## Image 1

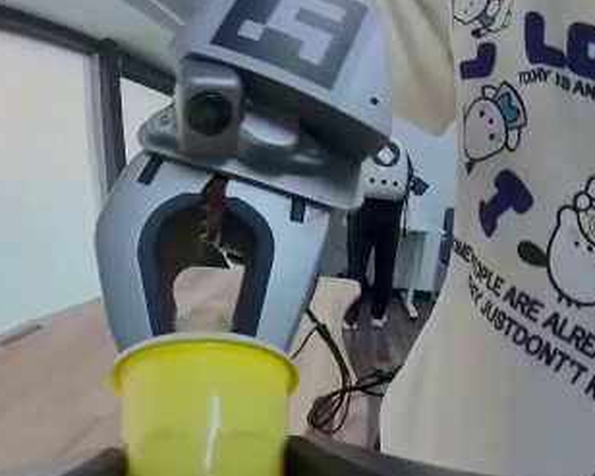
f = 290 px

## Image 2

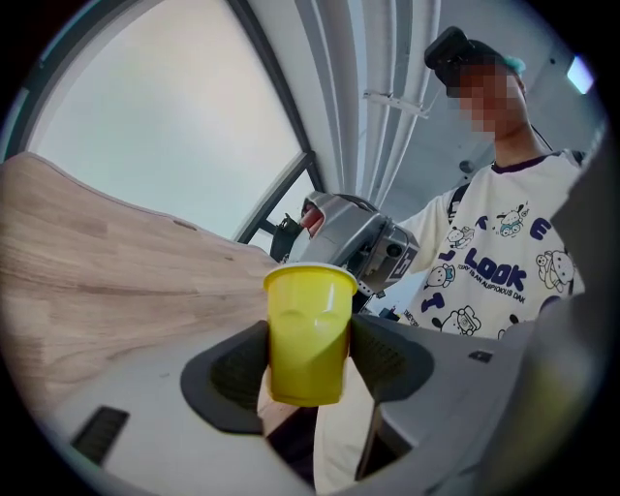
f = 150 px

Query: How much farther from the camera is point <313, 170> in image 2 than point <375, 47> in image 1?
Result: 1375 millimeters.
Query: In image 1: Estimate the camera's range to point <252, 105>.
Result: 114 millimeters.
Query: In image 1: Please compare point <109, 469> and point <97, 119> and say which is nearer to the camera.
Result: Point <109, 469>.
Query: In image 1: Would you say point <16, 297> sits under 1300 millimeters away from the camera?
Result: Yes.
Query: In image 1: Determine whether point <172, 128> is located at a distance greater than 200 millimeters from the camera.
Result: No.
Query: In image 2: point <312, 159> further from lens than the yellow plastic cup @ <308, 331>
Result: Yes.
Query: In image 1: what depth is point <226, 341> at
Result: 77 millimeters.
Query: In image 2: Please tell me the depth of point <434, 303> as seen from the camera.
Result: 137 millimeters.
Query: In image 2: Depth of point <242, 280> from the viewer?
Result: 501 millimeters.
